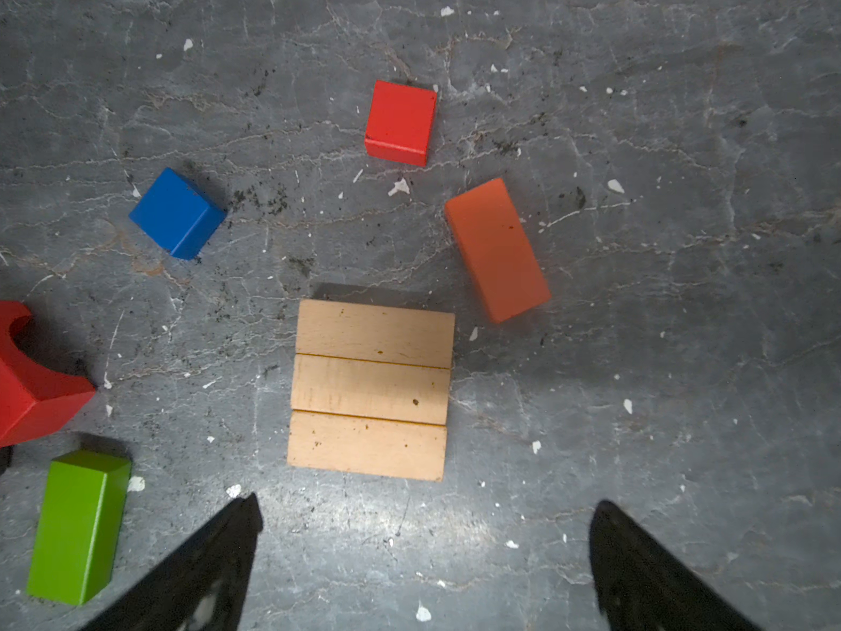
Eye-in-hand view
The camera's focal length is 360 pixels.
**Question:** Sliding the blue cube at pixel column 176, row 215 straight sideways in the image until it meets the red cube at pixel column 397, row 140, which direction would it travel: right or left?
**Answer:** right

**Question:** To nest the blue cube at pixel column 176, row 215 onto the red cube at pixel column 397, row 140, which horizontal direction must the blue cube at pixel column 176, row 215 move as the camera sees it: right or left?
**Answer:** right

